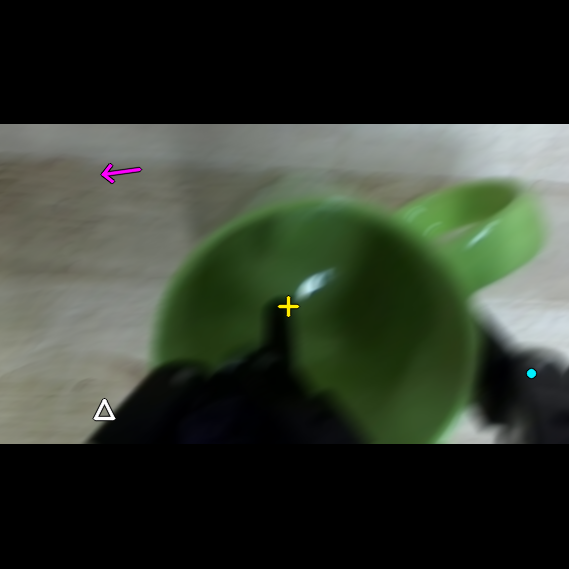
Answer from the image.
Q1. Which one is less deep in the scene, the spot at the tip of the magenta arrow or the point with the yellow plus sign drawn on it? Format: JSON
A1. {"answer": "point with the yellow plus sign drawn on it"}

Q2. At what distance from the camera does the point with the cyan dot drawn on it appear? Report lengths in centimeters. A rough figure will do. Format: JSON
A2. {"answer_cm": 12}

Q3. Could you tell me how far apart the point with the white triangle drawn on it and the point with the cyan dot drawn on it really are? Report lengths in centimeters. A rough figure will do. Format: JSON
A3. {"answer_cm": 19}

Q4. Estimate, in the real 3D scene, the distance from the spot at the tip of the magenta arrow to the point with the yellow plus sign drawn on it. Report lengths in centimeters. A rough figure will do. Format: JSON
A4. {"answer_cm": 11}

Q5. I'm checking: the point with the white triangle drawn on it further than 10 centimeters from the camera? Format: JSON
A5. {"answer": true}

